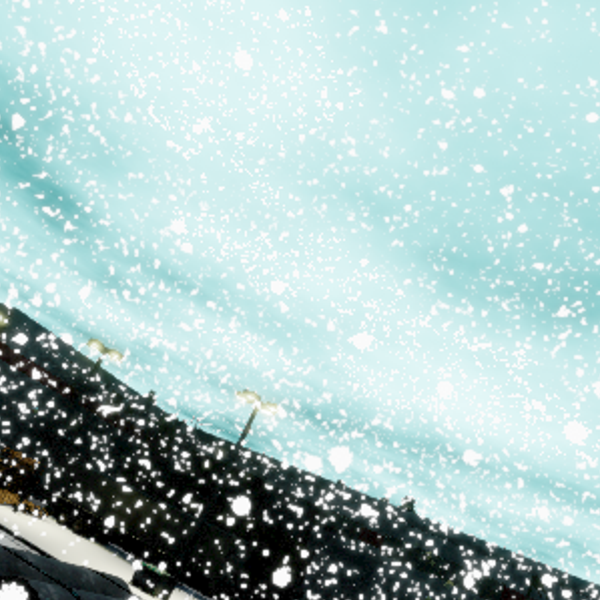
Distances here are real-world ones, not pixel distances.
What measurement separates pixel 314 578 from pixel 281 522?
877cm

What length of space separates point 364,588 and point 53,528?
2449 centimetres

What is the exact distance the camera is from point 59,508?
41.8 m

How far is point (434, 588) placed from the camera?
149 ft

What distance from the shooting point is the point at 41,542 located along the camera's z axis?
26.8 meters

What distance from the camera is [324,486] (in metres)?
52.0

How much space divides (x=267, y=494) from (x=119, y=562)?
13904mm

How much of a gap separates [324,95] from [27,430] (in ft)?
127

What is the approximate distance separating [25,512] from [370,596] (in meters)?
26.1

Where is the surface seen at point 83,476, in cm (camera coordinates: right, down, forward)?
(-1480, 1213, 4229)

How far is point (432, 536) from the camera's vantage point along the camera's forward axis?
47.3m

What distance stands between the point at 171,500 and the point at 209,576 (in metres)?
9.66

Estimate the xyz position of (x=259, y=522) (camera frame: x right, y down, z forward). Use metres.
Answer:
(-2.73, 14.78, 41.20)

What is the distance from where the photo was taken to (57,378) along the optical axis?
155 feet

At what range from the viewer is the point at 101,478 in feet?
137

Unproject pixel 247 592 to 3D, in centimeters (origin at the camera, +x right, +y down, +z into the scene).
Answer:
(-327, 1808, 3810)

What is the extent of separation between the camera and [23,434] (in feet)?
149

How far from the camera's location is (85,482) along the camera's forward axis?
138ft
